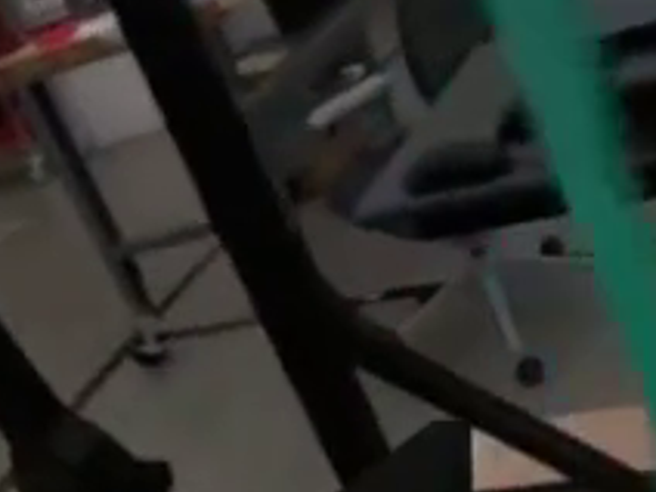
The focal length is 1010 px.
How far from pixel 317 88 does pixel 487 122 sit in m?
1.958

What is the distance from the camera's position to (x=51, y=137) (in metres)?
3.188

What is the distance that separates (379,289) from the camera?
299.9cm

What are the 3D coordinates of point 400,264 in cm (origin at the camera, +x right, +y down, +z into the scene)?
(23.1, 5.7, 304.6)

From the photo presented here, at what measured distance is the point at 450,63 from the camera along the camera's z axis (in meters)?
2.369

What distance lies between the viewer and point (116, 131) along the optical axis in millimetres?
4627

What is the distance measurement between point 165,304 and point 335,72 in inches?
39.68

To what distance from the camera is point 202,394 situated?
293.8 centimetres

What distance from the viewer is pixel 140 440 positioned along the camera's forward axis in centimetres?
282.6

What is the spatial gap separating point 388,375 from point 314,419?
0.068m

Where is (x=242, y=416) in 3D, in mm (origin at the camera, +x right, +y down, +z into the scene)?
(-213, 455, 2727)

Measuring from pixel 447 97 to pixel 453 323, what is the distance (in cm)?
128.4

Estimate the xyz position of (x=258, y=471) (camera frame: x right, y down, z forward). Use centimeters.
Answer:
(-15.7, 54.6, 245.8)

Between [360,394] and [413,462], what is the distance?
603 mm

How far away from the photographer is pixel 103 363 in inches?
133.68

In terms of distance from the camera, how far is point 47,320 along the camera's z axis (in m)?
3.959

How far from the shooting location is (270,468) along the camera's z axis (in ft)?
7.999
